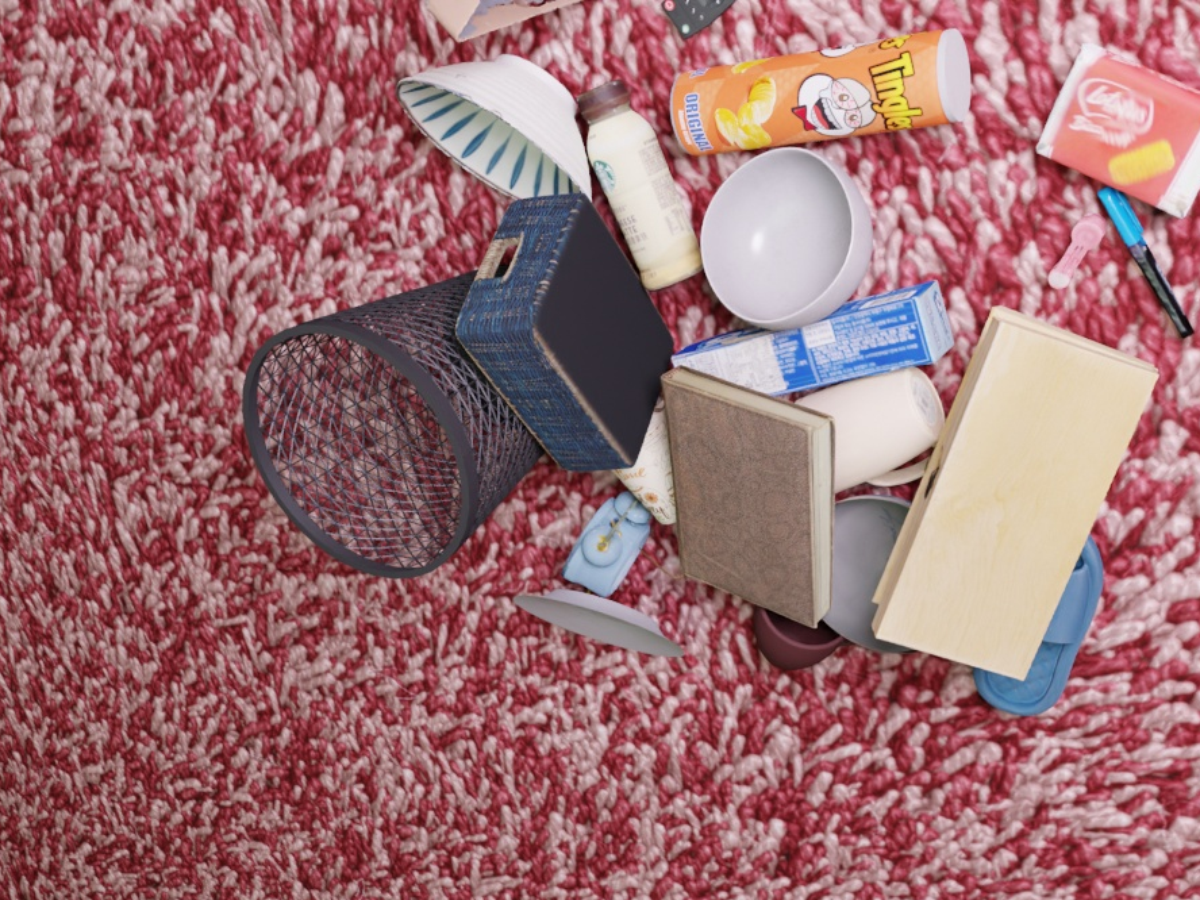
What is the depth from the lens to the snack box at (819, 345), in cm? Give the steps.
Opposite edges: (673, 365), (942, 295)
True size across the line of sight: about 22.4 cm
Size in the image = sqrt((942 - 673)^2 + (365 - 295)^2) = 278 px
Focal length: about 1240 px
Distance from the camera = focal length * true size / size in the image = 1240 * 22.4 / 278 = 99.9 cm
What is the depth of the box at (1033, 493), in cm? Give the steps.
Opposite edges: (1078, 335), (946, 658)
True size across the line of sight: about 25.6 cm
Size in the image = sqrt((1078 - 946)^2 + (658 - 335)^2) = 349 px
Distance from the camera = focal length * true size / size in the image = 1240 * 25.6 / 349 = 91.0 cm
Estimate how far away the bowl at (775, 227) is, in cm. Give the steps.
Opposite edges: (785, 147), (785, 329)
True size across the line of sight: about 13.9 cm
Size in the image = 329 - 147 = 182 px
Distance from the camera = focal length * true size / size in the image = 1240 * 13.9 / 182 = 94.7 cm
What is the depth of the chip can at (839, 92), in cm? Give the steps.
Opposite edges: (671, 121), (969, 72)
True size across the line of sight: about 21.9 cm
Size in the image = sqrt((969 - 671)^2 + (121 - 72)^2) = 302 px
Distance from the camera = focal length * true size / size in the image = 1240 * 21.9 / 302 = 89.9 cm
